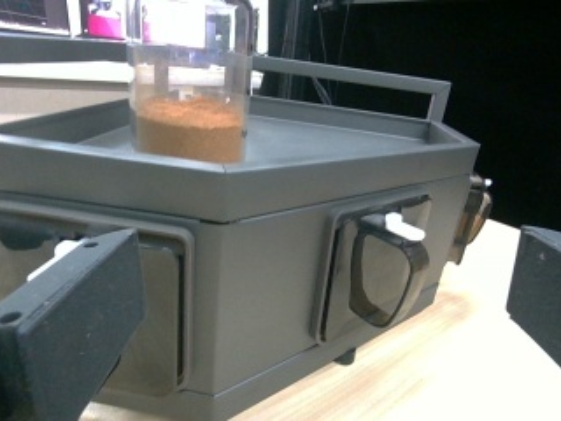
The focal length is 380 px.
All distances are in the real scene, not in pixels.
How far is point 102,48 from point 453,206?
23.7 centimetres

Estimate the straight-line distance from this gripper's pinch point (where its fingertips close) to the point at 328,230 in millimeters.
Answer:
58

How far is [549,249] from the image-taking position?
0.076 meters

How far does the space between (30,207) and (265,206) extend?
0.085 m

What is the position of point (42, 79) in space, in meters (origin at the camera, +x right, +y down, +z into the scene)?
(-0.917, -0.505, 1.485)

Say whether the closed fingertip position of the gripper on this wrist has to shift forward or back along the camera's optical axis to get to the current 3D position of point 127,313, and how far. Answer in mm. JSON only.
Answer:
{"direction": "back", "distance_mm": 23}

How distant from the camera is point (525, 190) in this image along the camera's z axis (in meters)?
1.029

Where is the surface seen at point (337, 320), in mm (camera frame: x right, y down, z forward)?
(30, 57, 195)

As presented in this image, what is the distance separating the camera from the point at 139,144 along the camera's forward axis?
174 millimetres

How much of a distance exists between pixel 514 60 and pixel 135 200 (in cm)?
118.7

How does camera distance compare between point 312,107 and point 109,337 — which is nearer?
point 109,337

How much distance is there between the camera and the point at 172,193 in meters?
0.133

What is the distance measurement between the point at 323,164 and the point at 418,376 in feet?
0.497

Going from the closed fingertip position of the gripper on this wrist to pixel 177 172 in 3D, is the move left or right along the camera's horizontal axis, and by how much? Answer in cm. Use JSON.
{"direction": "left", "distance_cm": 4.9}

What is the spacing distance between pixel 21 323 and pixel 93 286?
0.70 inches

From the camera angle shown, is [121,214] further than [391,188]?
No

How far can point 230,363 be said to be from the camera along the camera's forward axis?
16.7cm

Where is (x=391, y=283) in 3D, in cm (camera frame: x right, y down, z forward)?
(6.1, 4.0, 20.5)

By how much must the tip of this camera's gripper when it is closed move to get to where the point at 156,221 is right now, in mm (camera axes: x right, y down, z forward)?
(-58, -2, 25)

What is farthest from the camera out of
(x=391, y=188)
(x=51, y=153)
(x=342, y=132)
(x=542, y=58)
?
(x=542, y=58)

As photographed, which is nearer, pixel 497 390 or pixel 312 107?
pixel 497 390

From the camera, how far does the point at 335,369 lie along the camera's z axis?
223mm

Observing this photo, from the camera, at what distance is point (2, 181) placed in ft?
0.462

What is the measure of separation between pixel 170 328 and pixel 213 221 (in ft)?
0.146

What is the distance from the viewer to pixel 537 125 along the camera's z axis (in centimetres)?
98.4

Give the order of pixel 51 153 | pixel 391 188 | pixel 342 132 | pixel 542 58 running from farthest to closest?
pixel 542 58 → pixel 342 132 → pixel 391 188 → pixel 51 153

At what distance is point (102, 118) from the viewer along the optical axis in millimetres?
229
